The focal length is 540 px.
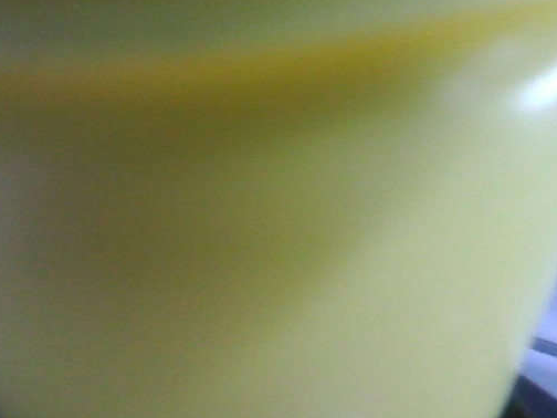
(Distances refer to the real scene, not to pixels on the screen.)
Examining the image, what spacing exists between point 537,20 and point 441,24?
0.03 m

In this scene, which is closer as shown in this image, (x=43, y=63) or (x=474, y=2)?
(x=43, y=63)

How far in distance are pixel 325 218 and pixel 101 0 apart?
4.1 centimetres

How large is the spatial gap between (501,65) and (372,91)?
0.106 feet

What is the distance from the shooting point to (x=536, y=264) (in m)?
0.11

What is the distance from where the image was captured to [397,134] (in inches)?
2.76

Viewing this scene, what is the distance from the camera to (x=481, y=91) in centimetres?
8.6

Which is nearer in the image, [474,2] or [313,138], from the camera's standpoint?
[313,138]

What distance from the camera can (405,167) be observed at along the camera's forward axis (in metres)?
0.07

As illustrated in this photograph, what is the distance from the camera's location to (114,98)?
6.5 cm

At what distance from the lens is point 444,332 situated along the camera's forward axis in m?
0.06

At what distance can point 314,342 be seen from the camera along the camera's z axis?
72 mm

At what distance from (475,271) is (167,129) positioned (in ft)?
0.15

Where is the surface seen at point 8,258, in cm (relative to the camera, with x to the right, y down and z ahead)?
(-3.0, 0.5, 6.0)

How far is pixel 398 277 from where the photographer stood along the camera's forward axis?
0.06 m

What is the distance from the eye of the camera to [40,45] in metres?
0.07

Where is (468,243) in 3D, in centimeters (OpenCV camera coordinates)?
(2.5, 0.5, 7.4)

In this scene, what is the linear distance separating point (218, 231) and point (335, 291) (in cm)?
1.4

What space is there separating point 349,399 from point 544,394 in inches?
1.15

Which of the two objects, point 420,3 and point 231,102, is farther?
point 420,3

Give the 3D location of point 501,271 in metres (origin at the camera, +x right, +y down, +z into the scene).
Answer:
(0.035, 0.010, 0.087)
